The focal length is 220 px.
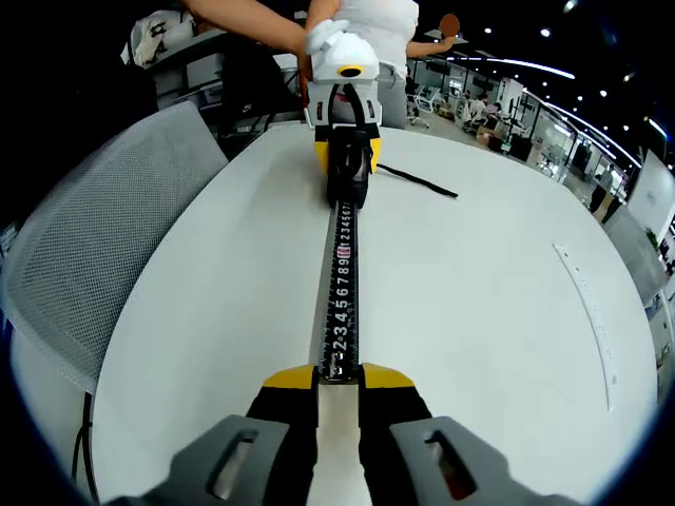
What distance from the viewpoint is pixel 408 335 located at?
15.8 cm

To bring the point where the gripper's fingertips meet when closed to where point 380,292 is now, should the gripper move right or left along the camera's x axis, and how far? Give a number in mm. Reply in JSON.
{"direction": "right", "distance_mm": 29}

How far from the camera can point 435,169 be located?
0.363 meters

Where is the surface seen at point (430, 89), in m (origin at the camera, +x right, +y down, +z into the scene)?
(2.115, -4.010, 3.787)

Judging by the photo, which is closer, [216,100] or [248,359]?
[248,359]

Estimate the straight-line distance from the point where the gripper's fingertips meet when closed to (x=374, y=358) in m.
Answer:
0.030

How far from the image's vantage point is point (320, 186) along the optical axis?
0.958 ft

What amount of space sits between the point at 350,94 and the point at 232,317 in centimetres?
28.2

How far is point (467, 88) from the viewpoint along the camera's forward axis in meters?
3.609

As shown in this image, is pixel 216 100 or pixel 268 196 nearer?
pixel 268 196

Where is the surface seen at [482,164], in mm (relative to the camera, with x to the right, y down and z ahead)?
(344, -231, 428)

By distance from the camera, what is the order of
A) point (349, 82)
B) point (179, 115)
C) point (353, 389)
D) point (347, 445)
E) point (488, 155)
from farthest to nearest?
point (488, 155)
point (179, 115)
point (349, 82)
point (353, 389)
point (347, 445)

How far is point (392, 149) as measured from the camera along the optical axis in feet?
1.360

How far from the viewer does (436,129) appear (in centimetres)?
348.7

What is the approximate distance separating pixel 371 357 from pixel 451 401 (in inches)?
2.76

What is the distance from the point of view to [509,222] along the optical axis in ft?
0.889

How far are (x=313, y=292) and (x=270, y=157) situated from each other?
11.79 inches

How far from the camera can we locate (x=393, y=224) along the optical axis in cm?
24.4

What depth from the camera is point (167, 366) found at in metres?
0.123

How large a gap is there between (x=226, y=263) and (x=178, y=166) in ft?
0.708

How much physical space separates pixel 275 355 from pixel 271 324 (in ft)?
0.085

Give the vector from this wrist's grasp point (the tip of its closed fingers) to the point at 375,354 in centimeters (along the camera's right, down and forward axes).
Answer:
(2.1, 0.6, 2.2)

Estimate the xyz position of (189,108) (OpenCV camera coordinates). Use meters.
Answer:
(-0.267, -0.268, 0.256)

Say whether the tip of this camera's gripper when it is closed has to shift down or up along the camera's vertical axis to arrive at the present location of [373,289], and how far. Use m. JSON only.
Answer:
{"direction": "up", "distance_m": 0.037}

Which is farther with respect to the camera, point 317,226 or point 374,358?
point 317,226

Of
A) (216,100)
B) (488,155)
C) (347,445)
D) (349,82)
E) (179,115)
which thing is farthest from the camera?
(216,100)

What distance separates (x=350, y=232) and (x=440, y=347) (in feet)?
0.419
